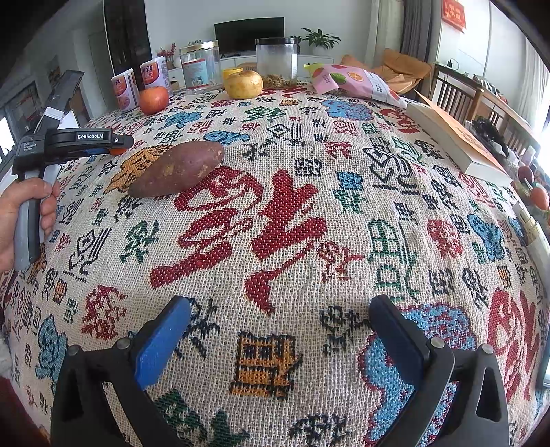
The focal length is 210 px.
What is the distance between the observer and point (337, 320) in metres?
0.105

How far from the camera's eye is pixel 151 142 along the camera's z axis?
9.30 inches

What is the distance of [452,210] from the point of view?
0.152 metres

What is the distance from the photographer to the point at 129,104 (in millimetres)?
371

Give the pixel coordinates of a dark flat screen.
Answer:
(249, 35)

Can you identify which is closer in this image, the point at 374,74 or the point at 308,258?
the point at 308,258

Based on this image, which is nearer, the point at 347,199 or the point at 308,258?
the point at 308,258

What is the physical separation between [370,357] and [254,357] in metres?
0.061

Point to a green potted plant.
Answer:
(319, 39)

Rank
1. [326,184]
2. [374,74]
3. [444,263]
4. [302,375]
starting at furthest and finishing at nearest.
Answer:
[374,74], [326,184], [444,263], [302,375]

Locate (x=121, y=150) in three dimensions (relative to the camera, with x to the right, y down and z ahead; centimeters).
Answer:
(-22.6, -12.6, 22.6)

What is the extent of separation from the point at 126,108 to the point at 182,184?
19.33 inches

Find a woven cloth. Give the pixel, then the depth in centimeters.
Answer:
(282, 220), 14.8 centimeters

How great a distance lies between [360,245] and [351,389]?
0.090 meters

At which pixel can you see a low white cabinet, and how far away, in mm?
(318, 59), 1812 mm

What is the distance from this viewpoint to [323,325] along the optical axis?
10.4cm

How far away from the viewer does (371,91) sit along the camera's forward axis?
30.3 centimetres

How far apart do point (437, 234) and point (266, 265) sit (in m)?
0.138

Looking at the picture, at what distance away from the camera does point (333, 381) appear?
85 mm

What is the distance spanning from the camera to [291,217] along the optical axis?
0.488ft

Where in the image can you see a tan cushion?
(402, 65)

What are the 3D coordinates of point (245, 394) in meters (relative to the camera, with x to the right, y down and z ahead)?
(-0.016, 0.078, 0.083)
